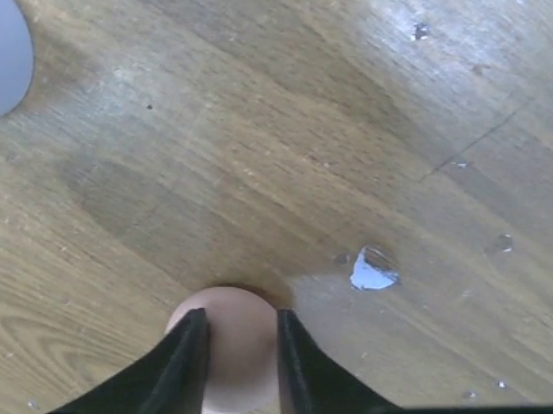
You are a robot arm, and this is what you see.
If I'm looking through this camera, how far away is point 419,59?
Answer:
0.138 metres
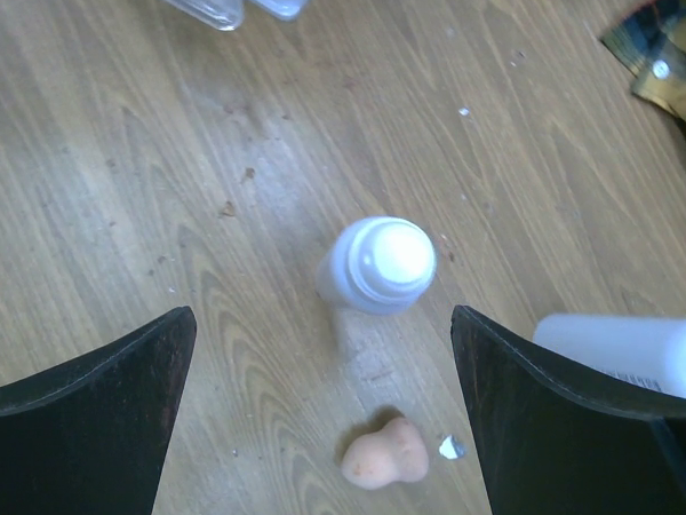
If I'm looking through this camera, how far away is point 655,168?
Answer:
0.349 metres
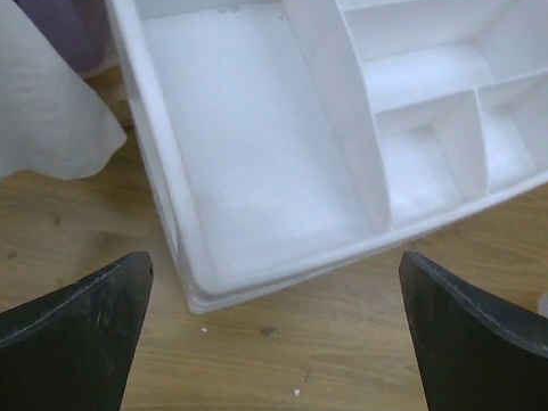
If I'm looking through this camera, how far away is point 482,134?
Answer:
0.232 metres
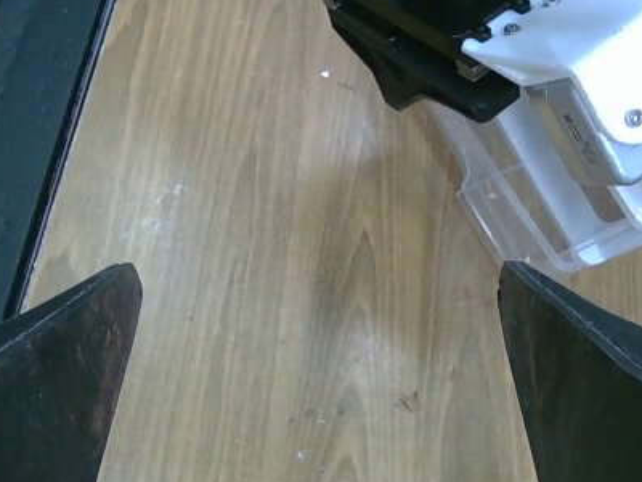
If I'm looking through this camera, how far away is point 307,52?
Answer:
0.417 metres
